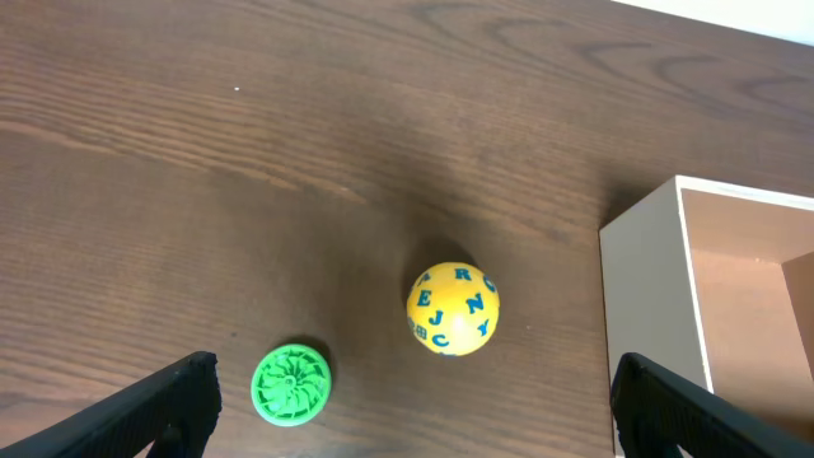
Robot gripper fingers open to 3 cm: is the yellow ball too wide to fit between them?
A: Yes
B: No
A
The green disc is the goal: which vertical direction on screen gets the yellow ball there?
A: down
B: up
A
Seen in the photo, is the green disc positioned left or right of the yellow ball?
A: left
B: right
A
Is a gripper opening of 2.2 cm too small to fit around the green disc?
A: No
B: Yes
B
